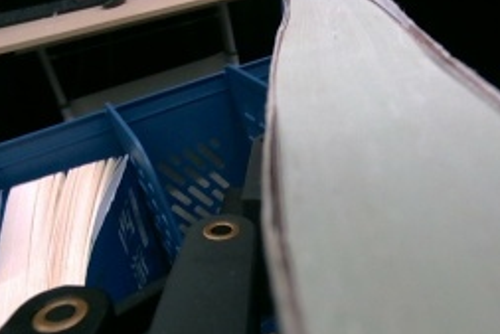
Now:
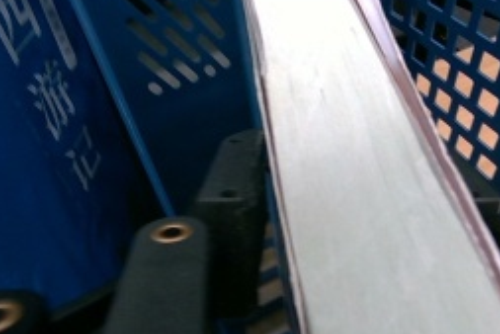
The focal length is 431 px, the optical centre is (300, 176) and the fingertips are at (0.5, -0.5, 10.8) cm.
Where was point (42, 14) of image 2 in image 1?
[136, 222]
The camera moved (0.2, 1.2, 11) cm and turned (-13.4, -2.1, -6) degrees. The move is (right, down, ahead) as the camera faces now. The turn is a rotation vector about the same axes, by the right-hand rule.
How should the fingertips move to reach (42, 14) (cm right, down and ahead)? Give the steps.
Same point in image 1: (136, 222)
Lens distortion: small
With the camera's turn undone = (136, 222) rotated by (13.4, 2.1, 6) degrees = (154, 104)
Disparity in x = 154 − 42 = 112 px
Pixels from centre = 154 − 300 = -146 px
Depth = (focal length × move right − pixels from centre × move ahead) ÷ disparity = (431 × 0.2 − (-146) × 11) ÷ 112 = (86.2 − (-1606)) ÷ 112 = 1692.2 ÷ 112 = 15.1 cm
Right of the camera = (x − centre x) × depth ÷ focal length = (42 − 300) × 15.1 ÷ 431 = -9.0 cm
Down from the camera = (y − centre y) × depth ÷ focal length = (14 − 176) × 15.1 ÷ 431 = -5.7 cm
Offset = (right, down, depth) − fingertips = (-9.0, -5.7, 15.1) − (0.5, -0.5, 10.8) = (-9.5, -5.2, 4.3) cm
If I closed now, would that point be between the fingertips? no
